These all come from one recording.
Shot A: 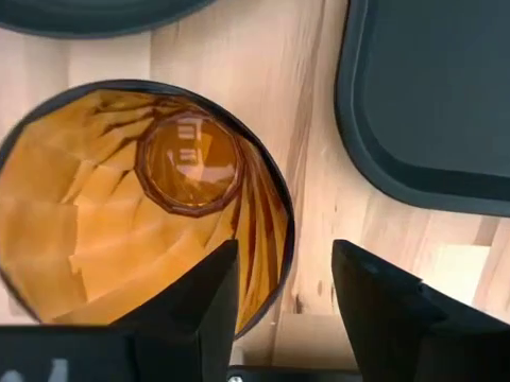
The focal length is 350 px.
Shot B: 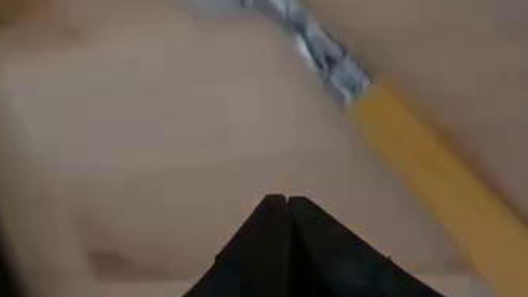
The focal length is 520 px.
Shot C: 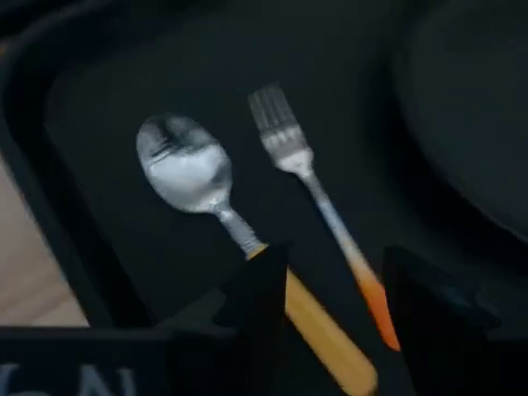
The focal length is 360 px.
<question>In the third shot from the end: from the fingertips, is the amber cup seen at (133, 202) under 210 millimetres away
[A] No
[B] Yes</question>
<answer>[B]</answer>
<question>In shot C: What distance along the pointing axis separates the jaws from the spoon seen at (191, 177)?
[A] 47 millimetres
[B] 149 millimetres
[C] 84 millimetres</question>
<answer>[C]</answer>
